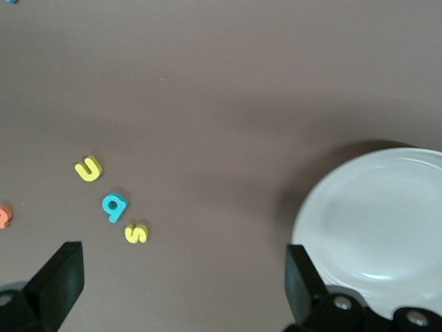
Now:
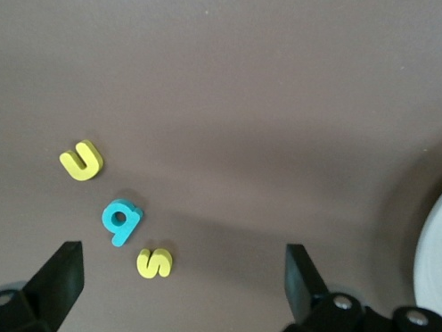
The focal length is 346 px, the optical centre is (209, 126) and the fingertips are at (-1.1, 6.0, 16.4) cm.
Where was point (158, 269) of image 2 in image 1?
[139, 237]
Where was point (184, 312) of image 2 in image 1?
[157, 265]
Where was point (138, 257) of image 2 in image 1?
[125, 229]
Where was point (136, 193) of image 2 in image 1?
[124, 188]
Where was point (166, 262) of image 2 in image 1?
[143, 233]
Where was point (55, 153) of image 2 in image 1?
[72, 163]
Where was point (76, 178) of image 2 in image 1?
[85, 180]
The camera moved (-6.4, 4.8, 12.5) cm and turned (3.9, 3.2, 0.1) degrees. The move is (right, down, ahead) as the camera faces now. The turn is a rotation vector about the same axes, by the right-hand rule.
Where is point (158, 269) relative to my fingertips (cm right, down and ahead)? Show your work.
Same point in image 1: (139, 237)
Lens distortion: small
Corrected for the turn = (139, 237) rotated by (-3.9, -3.2, -0.1) degrees = (117, 265)
Shift in x = 117 - 158 = -41 px
Pixels from centre = 117 - 209 = -92 px
Depth = (focal length × move right - pixels from centre × move ahead) / shift = (346 × (-6.4) - (-92) × 12.5) / (-41) = (-2214.4 - (-1150)) / (-41) = -1064.4 / (-41) = 26.0 cm
Right of the camera = (x - centre x) × depth / focal length = (158 - 209) × 26.0 / 346 = -3.8 cm
Down from the camera = (y - centre y) × depth / focal length = (269 - 126) × 26.0 / 346 = 10.7 cm
Offset = (right, down, depth) - fingertips = (-3.8, 10.7, 26.0) - (-1.1, 6.0, 16.4) = (-2.7, 4.7, 9.6) cm
Between the fingers? no
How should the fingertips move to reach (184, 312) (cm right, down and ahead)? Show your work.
Same point in image 1: (157, 265)
Lens distortion: small
Corrected for the turn = (157, 265) rotated by (-3.9, -3.2, -0.1) degrees = (135, 295)
Shift in x = 135 - 184 = -49 px
Pixels from centre = 135 - 209 = -74 px
Depth = (focal length × move right - pixels from centre × move ahead) / shift = (346 × (-6.4) - (-74) × 12.5) / (-49) = (-2214.4 - (-925)) / (-49) = -1289.4 / (-49) = 26.3 cm
Right of the camera ≈ -1.9 cm
Down from the camera ≈ 14.3 cm
Offset = (right, down, depth) - fingertips = (-1.9, 14.3, 26.3) - (-1.1, 6.0, 16.4) = (-0.8, 8.3, 9.9) cm
Between the fingers? no
